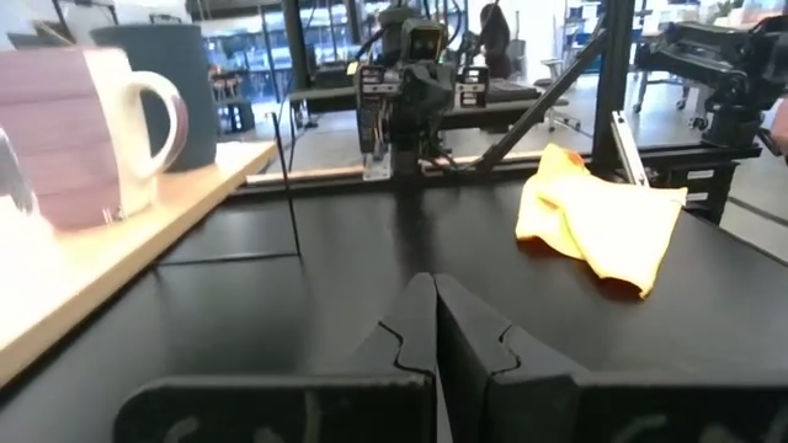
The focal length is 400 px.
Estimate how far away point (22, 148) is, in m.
0.221
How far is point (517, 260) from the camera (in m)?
0.455
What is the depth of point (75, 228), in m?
0.251
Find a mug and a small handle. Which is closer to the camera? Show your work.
Mug: pixel (72, 117), depth ≈ 22.4 cm
Small handle: pixel (145, 80), depth ≈ 24.7 cm
Depths: 22.4 < 24.7
Closer: mug
